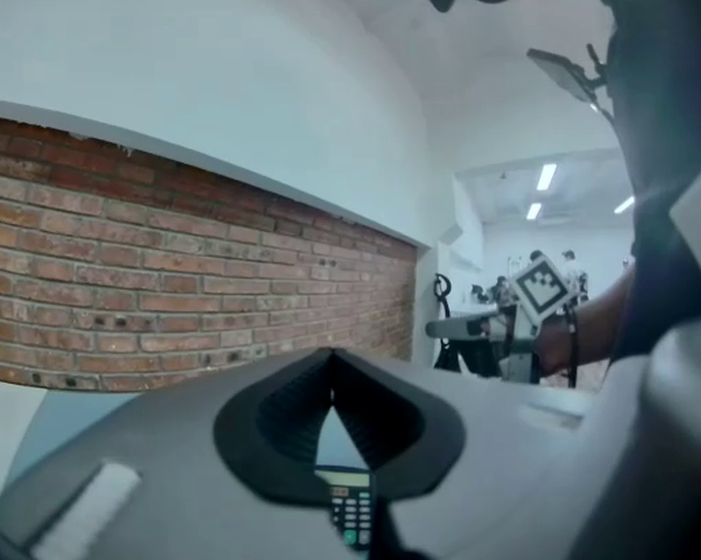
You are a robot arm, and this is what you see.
Input: Let me know the depth of point 515,253.
Output: 182.2 inches.
Input: How far into the scene is point 465,170, counting from the camera?
Output: 59.3 inches.
Input: Distance from camera: which is greater, point 187,105 or point 309,209?
Output: Point 309,209.
Input: Work out how far point 257,224 is from the camera's viewpoint.
Output: 24.9 inches.
Input: Figure out whether point 328,142 or point 476,185 is nearer the camera.
Output: Point 328,142.
Input: Please estimate how far point 476,185 lies from point 328,142.
Output: 163.3 inches.
